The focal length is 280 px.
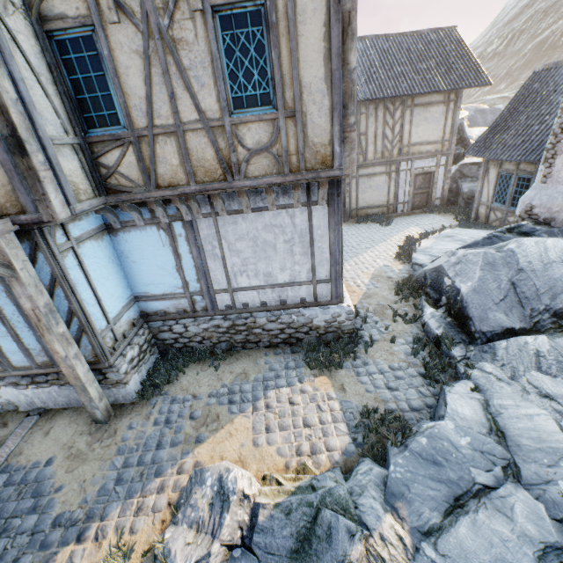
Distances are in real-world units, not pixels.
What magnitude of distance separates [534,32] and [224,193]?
117 m

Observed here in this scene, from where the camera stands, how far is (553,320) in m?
6.46

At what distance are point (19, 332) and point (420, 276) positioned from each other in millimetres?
10217

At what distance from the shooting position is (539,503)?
3537mm

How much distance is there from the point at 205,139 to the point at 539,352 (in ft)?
24.3

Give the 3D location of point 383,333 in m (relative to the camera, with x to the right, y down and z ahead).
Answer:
(2.59, 1.33, 7.17)

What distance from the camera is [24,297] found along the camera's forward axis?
4340mm

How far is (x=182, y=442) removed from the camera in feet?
16.8

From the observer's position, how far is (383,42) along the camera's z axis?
14.6 m

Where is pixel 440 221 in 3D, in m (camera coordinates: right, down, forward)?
(8.16, -3.10, 14.47)

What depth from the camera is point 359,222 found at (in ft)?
50.9

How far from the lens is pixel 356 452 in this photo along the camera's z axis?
182 inches

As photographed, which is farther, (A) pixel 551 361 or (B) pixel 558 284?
(B) pixel 558 284

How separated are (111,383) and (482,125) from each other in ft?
142

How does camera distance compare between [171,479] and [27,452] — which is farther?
[27,452]

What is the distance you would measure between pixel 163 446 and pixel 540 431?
6167 millimetres

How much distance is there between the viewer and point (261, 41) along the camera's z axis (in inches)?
162

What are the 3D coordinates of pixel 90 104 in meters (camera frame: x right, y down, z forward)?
(-3.03, -2.81, 4.46)

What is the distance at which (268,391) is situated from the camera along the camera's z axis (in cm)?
593

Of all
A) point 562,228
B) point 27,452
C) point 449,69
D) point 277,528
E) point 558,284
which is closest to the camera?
point 277,528

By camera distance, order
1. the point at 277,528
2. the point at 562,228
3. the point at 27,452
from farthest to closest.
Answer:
the point at 562,228 > the point at 27,452 > the point at 277,528

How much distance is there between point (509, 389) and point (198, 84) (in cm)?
743

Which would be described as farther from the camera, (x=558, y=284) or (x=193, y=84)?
(x=558, y=284)
